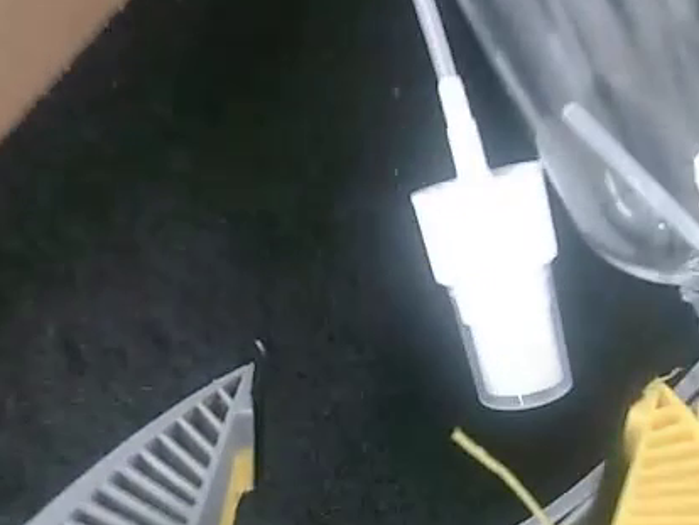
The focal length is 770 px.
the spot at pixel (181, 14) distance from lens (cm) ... 14.7
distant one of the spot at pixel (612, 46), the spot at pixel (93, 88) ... spot at pixel (93, 88)
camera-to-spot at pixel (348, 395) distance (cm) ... 15.5
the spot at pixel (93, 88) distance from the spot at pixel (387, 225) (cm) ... 6.2
